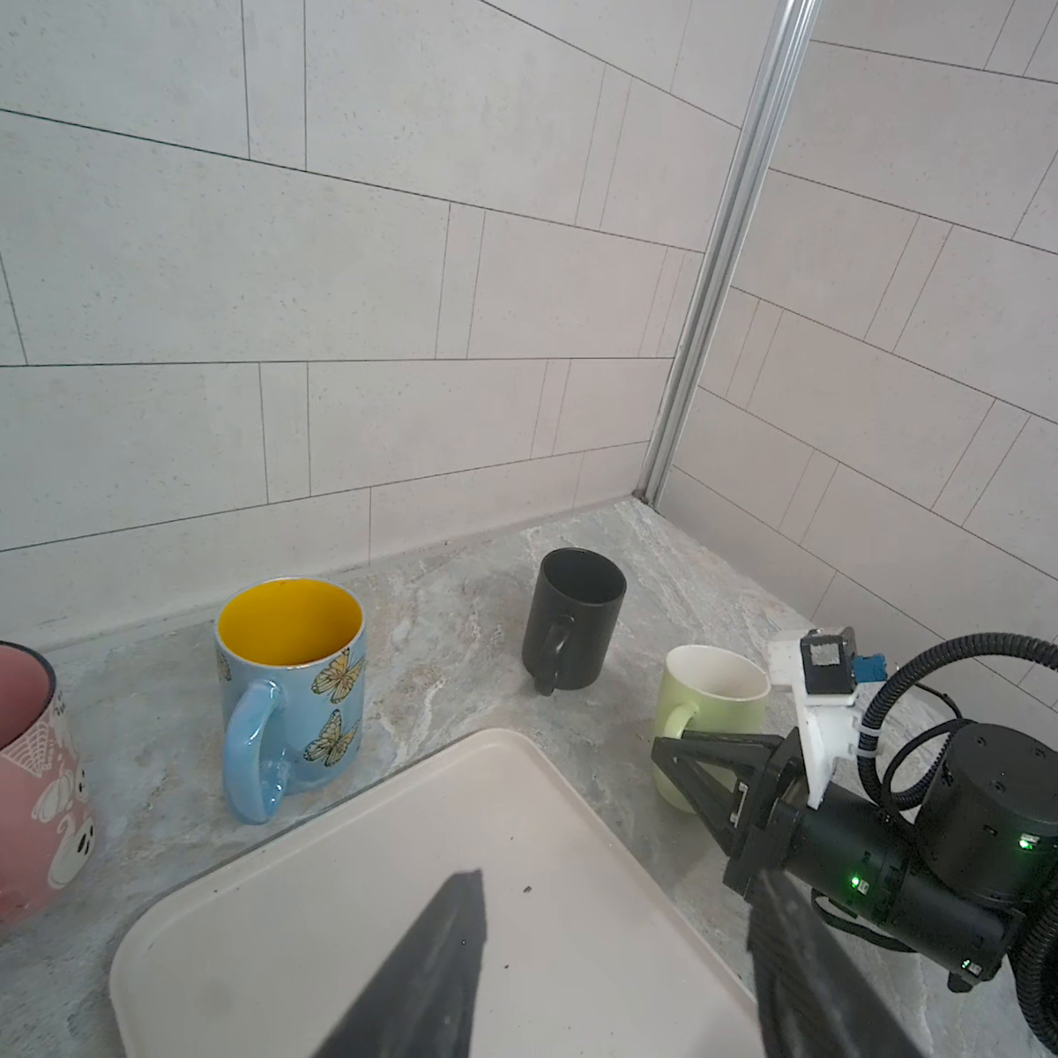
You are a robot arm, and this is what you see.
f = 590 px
If the black cup stays put, which way does the mug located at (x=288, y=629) go to reach it, right or left?

Right

Compared with 6 centimetres, is the black cup narrower? True or false?

False

